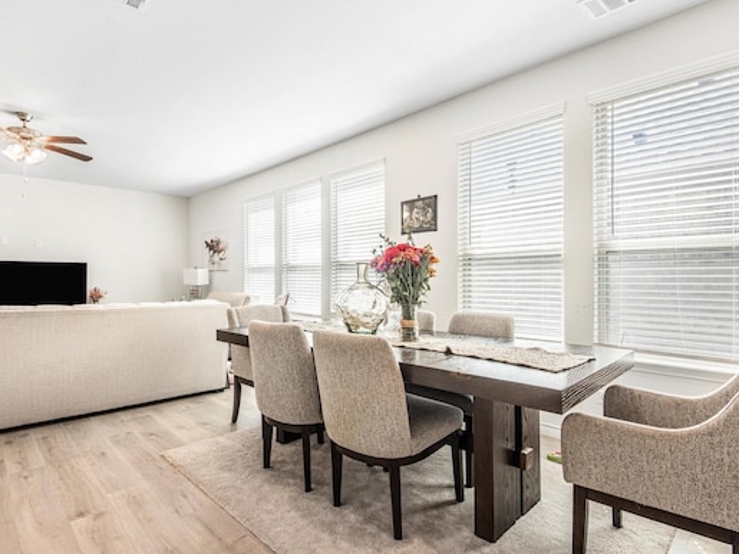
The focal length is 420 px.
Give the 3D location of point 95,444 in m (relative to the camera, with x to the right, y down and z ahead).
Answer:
(-1.85, 1.13, 2.75)

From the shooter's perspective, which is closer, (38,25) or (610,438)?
(610,438)

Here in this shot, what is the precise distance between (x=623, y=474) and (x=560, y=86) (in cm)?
264

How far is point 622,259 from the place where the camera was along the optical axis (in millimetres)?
2793

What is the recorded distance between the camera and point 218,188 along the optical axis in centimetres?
699

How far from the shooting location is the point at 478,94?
3509 millimetres

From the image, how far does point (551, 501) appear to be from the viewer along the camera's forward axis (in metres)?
2.13

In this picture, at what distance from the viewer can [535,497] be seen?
210 centimetres

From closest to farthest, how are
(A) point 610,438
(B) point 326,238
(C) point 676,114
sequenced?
(A) point 610,438, (C) point 676,114, (B) point 326,238

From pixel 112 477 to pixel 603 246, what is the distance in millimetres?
3325

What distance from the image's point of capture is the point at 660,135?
2.65m

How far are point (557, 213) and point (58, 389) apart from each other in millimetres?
3955

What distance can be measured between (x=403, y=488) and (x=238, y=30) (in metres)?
2.86

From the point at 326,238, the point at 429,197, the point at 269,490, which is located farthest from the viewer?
the point at 326,238

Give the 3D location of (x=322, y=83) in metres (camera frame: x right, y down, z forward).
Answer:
(-0.38, -1.53, 3.35)

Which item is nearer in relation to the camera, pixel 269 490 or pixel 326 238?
pixel 269 490

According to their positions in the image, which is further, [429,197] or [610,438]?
[429,197]

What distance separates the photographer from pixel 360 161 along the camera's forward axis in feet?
14.8

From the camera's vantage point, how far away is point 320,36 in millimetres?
2687

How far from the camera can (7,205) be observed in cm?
593

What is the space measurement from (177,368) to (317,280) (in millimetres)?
1993

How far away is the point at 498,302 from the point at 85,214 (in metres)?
6.59

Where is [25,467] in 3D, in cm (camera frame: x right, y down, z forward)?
(-205, 113, 239)
